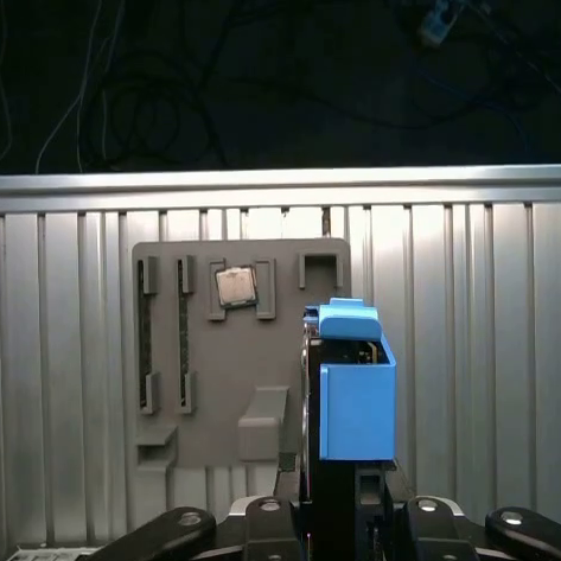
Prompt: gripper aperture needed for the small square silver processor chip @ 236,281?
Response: I'd estimate 3.4 cm.

